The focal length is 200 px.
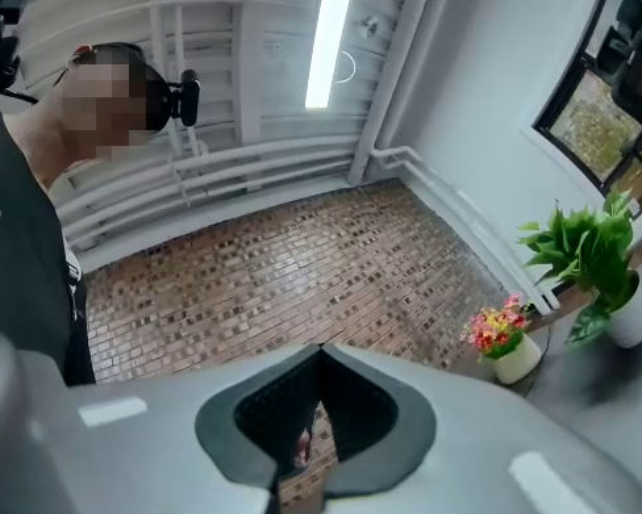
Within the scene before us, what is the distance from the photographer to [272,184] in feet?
6.513

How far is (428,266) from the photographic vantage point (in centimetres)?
174.4

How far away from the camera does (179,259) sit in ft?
4.486

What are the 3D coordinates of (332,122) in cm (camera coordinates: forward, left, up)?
(201.6, -12.1, 155.3)

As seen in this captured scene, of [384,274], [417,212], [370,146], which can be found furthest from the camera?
[417,212]

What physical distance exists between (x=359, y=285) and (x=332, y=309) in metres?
0.301

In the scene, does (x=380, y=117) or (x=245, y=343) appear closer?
(x=245, y=343)

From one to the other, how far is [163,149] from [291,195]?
126.7cm

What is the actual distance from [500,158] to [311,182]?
196.0 cm

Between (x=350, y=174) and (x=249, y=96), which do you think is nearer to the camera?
(x=249, y=96)

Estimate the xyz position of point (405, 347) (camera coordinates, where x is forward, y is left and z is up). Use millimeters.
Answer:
(1302, -607, -662)

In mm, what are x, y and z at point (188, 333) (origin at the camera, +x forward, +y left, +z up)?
(1104, 843, -492)

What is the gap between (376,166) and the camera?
213.6cm

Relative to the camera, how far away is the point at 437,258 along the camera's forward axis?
71.69 inches

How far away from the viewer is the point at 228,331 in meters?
1.170

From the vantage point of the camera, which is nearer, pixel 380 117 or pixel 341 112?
pixel 380 117

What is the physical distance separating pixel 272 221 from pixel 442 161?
191.5 cm

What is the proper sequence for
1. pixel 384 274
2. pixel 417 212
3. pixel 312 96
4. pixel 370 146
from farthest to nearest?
pixel 417 212 > pixel 370 146 > pixel 384 274 > pixel 312 96

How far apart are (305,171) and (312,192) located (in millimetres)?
242

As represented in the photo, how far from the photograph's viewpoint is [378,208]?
6.833 ft

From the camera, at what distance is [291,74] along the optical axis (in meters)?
1.364

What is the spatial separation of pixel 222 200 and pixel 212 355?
1.379 m

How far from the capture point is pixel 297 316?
51.78 inches
